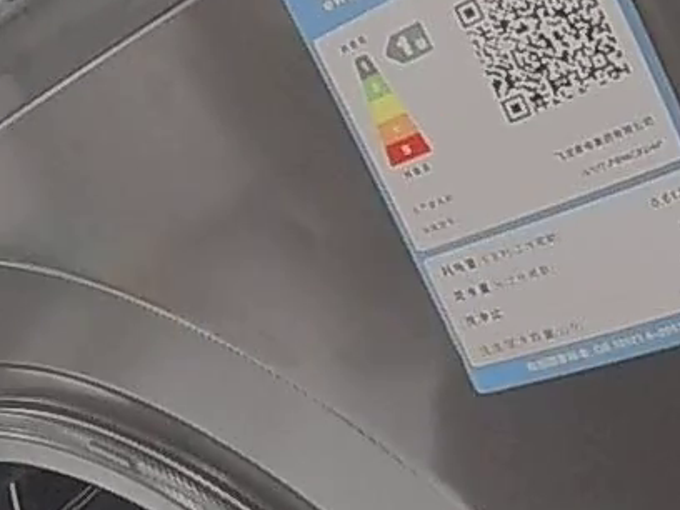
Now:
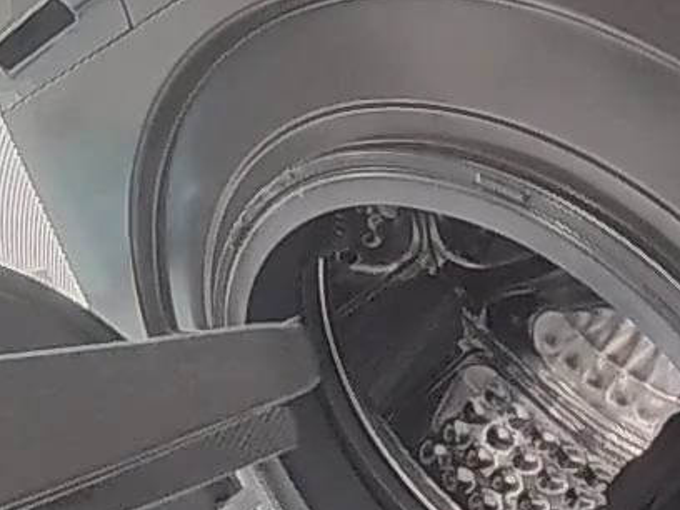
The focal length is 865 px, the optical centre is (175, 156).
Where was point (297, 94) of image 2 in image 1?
out of view
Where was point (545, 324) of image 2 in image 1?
hidden
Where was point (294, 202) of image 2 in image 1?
out of view
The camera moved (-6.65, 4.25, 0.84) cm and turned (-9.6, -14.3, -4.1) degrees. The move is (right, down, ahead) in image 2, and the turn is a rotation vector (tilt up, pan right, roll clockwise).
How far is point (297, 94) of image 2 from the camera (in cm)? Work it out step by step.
Same point in image 1: out of view, so can't triangulate
Estimated depth ~ 35.9 cm
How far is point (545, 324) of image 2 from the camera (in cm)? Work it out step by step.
Same point in image 1: hidden, so can't triangulate
Estimated depth ~ 67.2 cm
